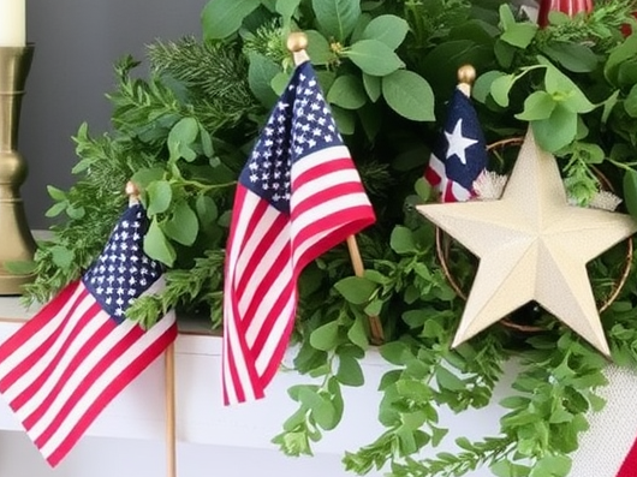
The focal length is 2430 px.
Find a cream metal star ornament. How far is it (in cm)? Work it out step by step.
Location: (531, 248)
Endpoints: (507, 180), (607, 355)
Span in the image = √((607 - 507)² + (355 - 180)²) = 202 px
Real span ≈ 8.3 cm
Distance from the camera = focal length × real span / span in the image = 2430 × 8.3 / 202 = 99.8 cm
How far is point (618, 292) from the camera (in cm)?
101.5
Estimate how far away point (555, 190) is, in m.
1.016
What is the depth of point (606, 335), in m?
1.022
